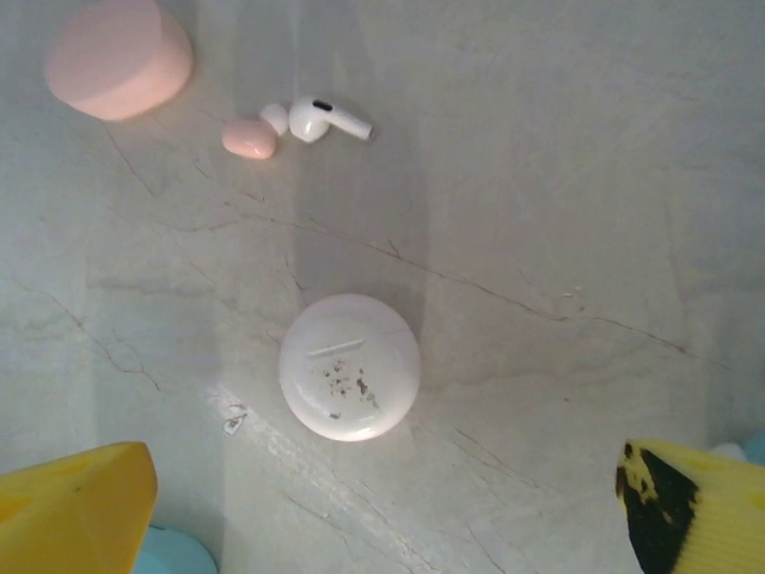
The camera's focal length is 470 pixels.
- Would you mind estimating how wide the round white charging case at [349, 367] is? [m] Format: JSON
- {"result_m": 0.049}
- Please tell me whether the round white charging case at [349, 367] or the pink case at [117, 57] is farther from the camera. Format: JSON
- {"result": "pink case"}
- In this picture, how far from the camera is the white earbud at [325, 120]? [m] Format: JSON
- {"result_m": 0.173}
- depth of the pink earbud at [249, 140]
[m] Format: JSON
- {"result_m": 0.180}
